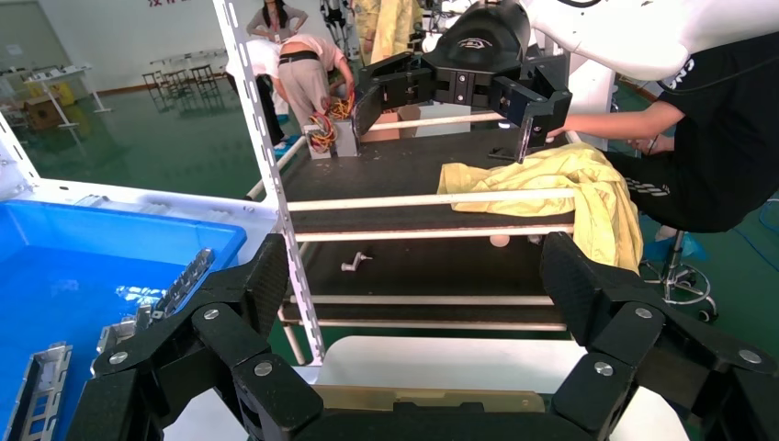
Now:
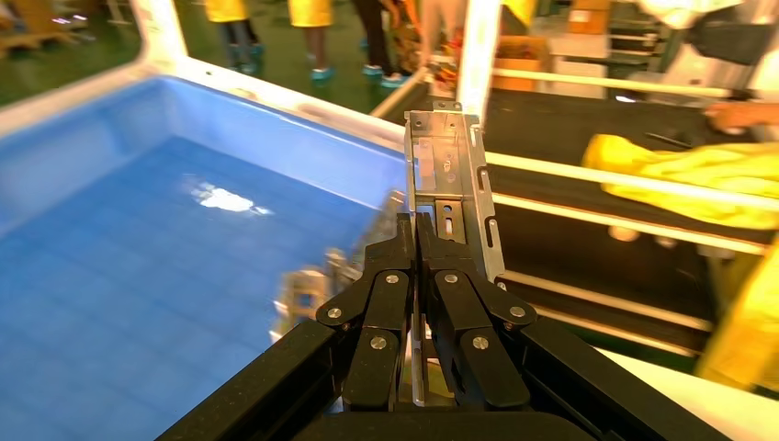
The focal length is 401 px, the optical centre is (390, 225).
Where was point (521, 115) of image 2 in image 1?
[387, 161]
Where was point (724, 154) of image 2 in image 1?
[530, 161]
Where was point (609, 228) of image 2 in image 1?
[488, 238]
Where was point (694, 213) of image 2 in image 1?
[517, 212]
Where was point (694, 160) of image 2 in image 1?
[511, 170]
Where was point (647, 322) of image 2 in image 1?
[524, 309]
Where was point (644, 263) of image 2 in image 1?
[520, 261]
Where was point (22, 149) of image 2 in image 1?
out of view
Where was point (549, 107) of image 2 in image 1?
[411, 150]
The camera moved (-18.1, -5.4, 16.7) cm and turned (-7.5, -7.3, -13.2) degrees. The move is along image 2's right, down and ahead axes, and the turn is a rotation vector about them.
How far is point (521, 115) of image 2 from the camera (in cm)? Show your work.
In image 1: (387, 161)
Lens distortion: small
With the camera's turn undone = (387, 161) rotated by (7.5, 7.3, 13.2) degrees = (460, 112)
Shift in x = 460 - 521 = -61 px
Pixels from centre = 460 - 390 = 70 px
Depth = (focal length * move right - pixels from centre * move ahead) / shift = (401 * (-18.1) - 70 * 16.7) / (-61) = (-7258.1 - 1169) / (-61) = -8427.1 / (-61) = 138.1 cm
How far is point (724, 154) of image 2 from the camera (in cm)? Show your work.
In image 1: (530, 161)
Lens distortion: small
With the camera's turn undone = (530, 161) rotated by (7.5, 7.3, 13.2) degrees = (613, 144)
Shift in x = 613 - 724 = -111 px
Pixels from centre = 613 - 390 = 223 px
Depth = (focal length * move right - pixels from centre * move ahead) / shift = (401 * (-18.1) - 223 * 16.7) / (-111) = (-7258.1 - 3724.1) / (-111) = -10982.2 / (-111) = 98.9 cm
